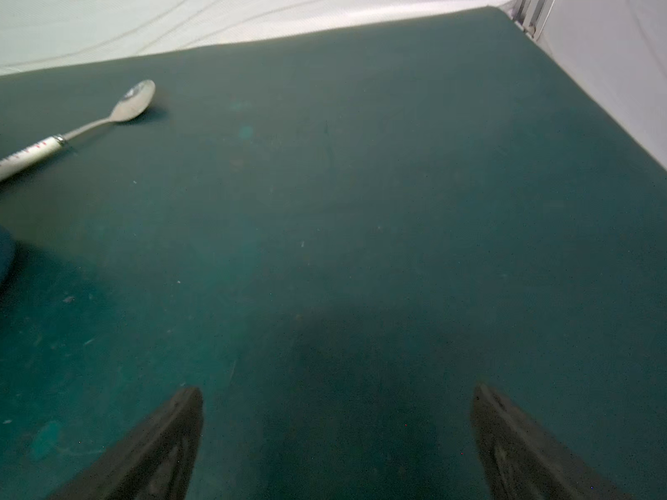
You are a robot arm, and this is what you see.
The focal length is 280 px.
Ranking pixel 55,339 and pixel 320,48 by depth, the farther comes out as pixel 320,48.
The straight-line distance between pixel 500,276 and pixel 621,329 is 60 millimetres.
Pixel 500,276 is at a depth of 169 millimetres.
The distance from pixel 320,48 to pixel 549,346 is 346 millimetres.
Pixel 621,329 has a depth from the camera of 151 millimetres.
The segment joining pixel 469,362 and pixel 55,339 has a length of 230 millimetres.
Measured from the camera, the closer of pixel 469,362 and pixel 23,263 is pixel 469,362.
